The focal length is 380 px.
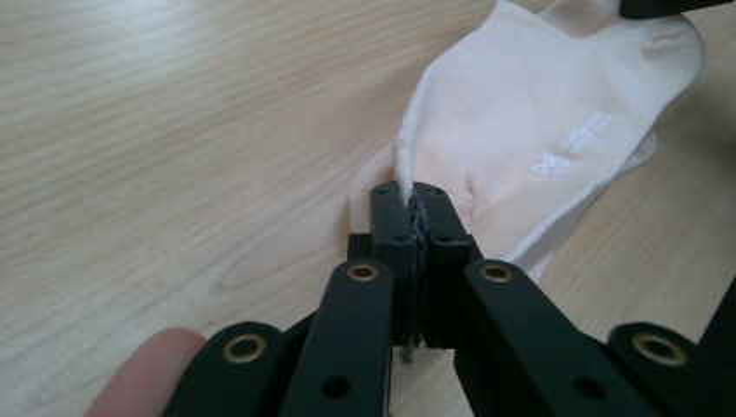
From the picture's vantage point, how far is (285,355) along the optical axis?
0.06 meters

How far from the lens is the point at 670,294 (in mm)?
162

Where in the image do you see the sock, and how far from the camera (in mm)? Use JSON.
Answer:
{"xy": [556, 113], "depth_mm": 164}

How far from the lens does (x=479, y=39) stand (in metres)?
0.17

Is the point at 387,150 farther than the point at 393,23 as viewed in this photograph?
No

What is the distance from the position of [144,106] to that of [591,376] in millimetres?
154

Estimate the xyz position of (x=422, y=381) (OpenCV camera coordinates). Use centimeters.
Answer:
(1.7, 5.5, 12.0)

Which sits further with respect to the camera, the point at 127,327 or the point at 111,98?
the point at 111,98

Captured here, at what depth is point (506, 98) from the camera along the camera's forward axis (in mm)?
162

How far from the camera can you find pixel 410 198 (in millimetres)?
106

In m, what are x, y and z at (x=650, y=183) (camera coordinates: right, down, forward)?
(0.143, -0.013, 0.190)

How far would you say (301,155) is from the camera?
145 mm

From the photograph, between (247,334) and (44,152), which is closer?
(247,334)

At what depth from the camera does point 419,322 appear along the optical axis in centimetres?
8.8

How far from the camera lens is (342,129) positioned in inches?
6.12

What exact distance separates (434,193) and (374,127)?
0.205 ft

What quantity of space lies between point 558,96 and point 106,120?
18.1 centimetres

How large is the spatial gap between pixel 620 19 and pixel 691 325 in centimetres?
14.0
